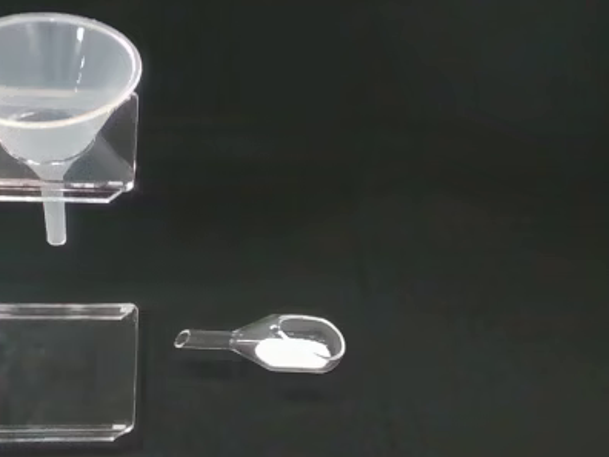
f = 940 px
From the camera, how far is pixel (0, 331)? Give it in mm. 582 mm
How far is it from pixel (96, 148) over to pixel (394, 82)? Give it in mm. 449 mm
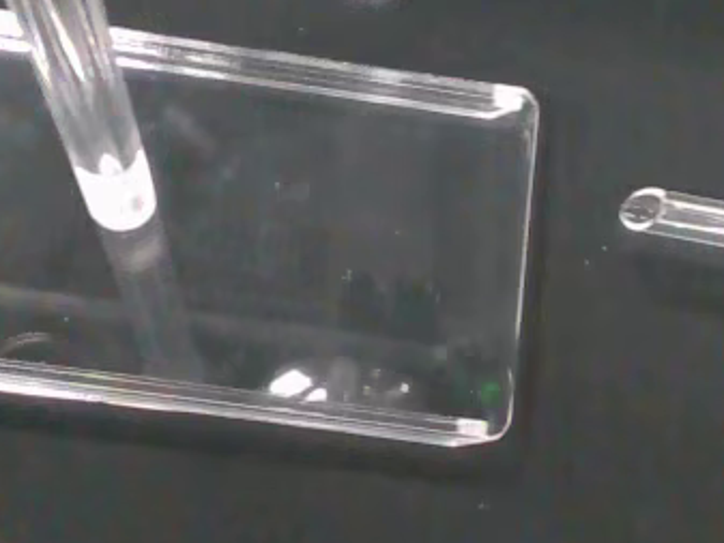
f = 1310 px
From the camera, how far is pixel (138, 376)? Give it in mm. 312 mm
How far is it from pixel (596, 138) over to pixel (140, 181)? Give it in mm. 118 mm
